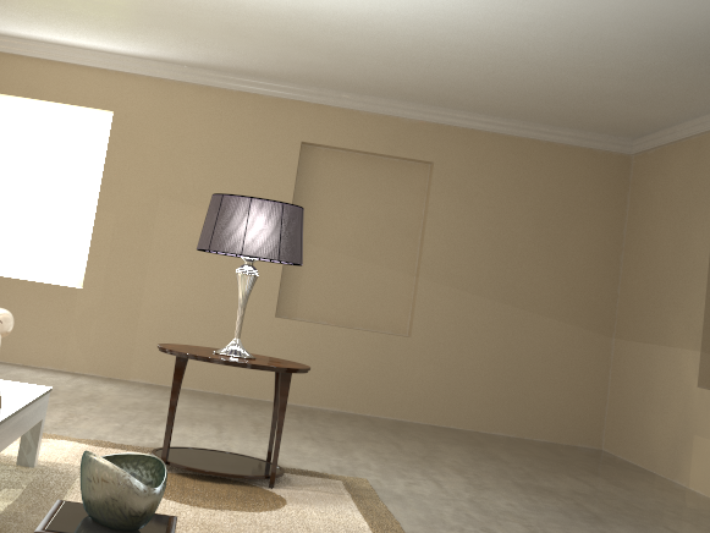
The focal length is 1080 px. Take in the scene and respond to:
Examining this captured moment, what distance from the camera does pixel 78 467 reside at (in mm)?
4347

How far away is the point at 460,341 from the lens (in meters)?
8.31

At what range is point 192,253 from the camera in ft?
26.5

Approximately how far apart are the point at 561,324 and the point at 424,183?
4.84 feet

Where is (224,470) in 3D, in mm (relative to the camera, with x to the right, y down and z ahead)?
(-543, 833, 4581)

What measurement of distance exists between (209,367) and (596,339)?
2930mm

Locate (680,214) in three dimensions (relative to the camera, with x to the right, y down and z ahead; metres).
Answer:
(2.21, -0.36, 7.51)

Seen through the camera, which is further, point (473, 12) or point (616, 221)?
point (616, 221)

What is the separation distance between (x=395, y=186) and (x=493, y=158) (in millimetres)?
781

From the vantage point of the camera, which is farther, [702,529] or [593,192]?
[593,192]

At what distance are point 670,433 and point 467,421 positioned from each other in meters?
1.58

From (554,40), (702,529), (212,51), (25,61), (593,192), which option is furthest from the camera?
(593,192)

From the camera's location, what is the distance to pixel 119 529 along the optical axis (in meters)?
2.80

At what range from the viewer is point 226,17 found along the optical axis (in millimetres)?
6342

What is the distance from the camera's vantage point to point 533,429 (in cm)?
837

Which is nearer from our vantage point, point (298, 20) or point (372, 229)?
point (298, 20)

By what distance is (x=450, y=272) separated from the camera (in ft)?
27.3

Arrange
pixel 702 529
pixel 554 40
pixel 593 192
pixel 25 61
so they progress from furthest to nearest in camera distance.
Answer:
1. pixel 593 192
2. pixel 25 61
3. pixel 554 40
4. pixel 702 529

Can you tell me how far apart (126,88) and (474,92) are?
2.62m

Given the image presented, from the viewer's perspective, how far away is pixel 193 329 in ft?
26.5

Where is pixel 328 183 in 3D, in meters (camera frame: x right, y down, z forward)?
(-0.21, -0.64, 8.35)

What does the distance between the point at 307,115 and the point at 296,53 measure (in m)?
1.16

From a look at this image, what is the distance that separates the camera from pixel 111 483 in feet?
9.06
